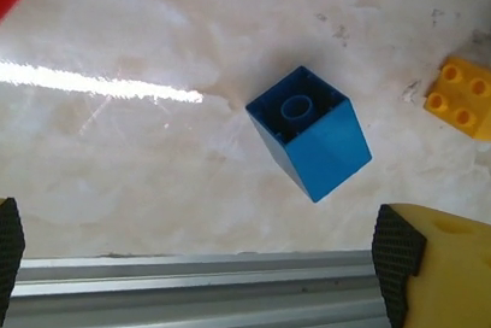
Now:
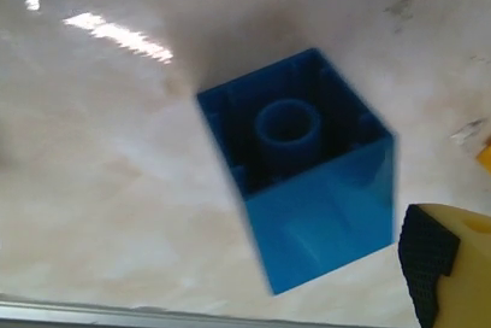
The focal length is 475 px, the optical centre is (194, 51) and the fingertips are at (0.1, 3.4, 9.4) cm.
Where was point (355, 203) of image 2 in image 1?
[342, 137]
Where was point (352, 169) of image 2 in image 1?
[333, 120]
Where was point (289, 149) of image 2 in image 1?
[300, 119]
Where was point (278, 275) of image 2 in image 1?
[313, 187]
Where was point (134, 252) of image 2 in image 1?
[230, 212]
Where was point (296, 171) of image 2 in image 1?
[309, 129]
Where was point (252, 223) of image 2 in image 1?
[292, 161]
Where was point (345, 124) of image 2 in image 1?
[325, 99]
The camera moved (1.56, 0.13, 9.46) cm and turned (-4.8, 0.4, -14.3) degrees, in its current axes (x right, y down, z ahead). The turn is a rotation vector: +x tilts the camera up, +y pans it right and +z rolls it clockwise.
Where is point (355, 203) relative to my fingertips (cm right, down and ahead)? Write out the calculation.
Same point in image 1: (342, 137)
Lens distortion: small
Corrected for the turn = (342, 137) rotated by (4.8, -0.4, 14.3) degrees = (316, 129)
Shift in y = 129 − 203 = -74 px
Pixels from centre = 129 − 51 = 78 px
Depth = (focal length × move down − pixels from centre × move ahead) ÷ shift = (475 × 0.13 − 78 × 9.46) ÷ (-74) = (61.75 − 737.88) ÷ (-74) = -676.13 ÷ (-74) = 9.1 cm
Right of the camera = (x − centre x) × depth ÷ focal length = (355 − 194) × 9.1 ÷ 475 = 3.1 cm
Down from the camera = (y − centre y) × depth ÷ focal length = (203 − 51) × 9.1 ÷ 475 = 2.9 cm
Offset = (right, down, depth) − fingertips = (3.1, 2.9, 9.1) − (0.1, 3.4, 9.4) = (3.0, -0.5, -0.3) cm
Would the fingertips close on that exact spot? maybe
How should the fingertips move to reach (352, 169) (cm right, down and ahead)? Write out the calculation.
Same point in image 1: (333, 120)
Lens distortion: small
Corrected for the turn = (333, 120) rotated by (4.8, -0.4, 14.3) degrees = (312, 111)
Shift in y = 111 − 169 = -58 px
Pixels from centre = 111 − 51 = 60 px
Depth = (focal length × move down − pixels from centre × move ahead) ÷ shift = (475 × 0.13 − 60 × 9.46) ÷ (-58) = (61.75 − 567.6) ÷ (-58) = -505.85 ÷ (-58) = 8.7 cm
Right of the camera = (x − centre x) × depth ÷ focal length = (352 − 194) × 8.7 ÷ 475 = 2.9 cm
Down from the camera = (y − centre y) × depth ÷ focal length = (169 − 51) × 8.7 ÷ 475 = 2.2 cm
Offset = (right, down, depth) − fingertips = (2.9, 2.2, 8.7) − (0.1, 3.4, 9.4) = (2.8, -1.2, -0.7) cm
Would the fingertips close on that exact spot? maybe
